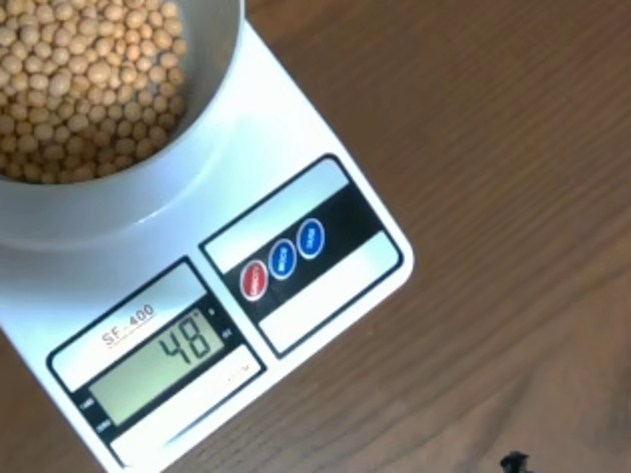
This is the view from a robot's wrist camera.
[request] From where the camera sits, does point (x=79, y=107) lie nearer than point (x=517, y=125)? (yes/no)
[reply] Yes.
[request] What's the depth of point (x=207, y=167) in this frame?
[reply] Roughly 25.0cm.
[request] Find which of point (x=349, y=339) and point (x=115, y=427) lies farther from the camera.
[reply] Point (x=349, y=339).
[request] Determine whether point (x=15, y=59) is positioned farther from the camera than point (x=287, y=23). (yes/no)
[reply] No.
